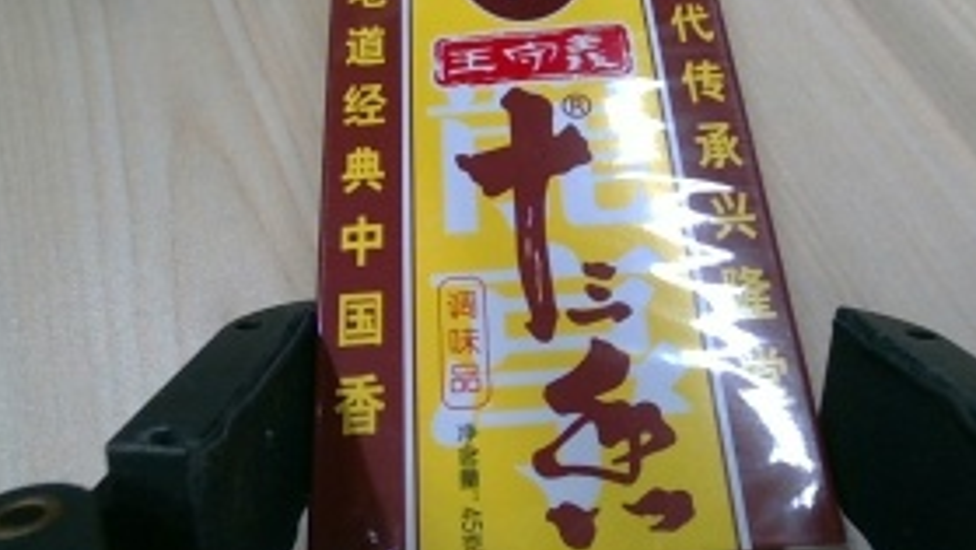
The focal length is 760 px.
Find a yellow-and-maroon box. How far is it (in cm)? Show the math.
Location: (550, 225)
Endpoints: (320, 232), (771, 232)
Span in the image = 771 - 320 = 451 px
True span ≈ 5.5 cm
Depth = focal length * true span / span in the image = 760 * 5.5 / 451 = 9.3 cm
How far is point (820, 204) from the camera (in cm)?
12.5
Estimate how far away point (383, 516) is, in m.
0.080
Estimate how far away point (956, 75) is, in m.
0.135
